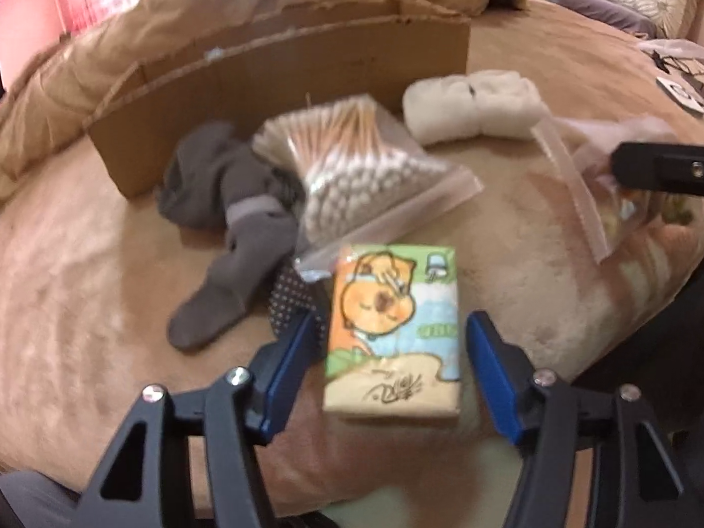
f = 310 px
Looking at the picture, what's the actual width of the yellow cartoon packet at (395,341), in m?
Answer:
0.044 m
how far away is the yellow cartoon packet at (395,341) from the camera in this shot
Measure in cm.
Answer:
9.9 cm
